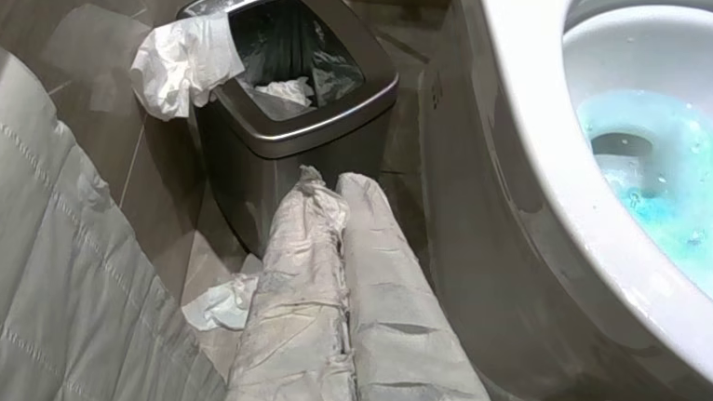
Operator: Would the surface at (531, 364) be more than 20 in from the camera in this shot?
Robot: Yes
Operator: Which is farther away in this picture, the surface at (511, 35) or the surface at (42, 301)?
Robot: The surface at (511, 35)
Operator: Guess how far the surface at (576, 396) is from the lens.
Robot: Around 28.1 in
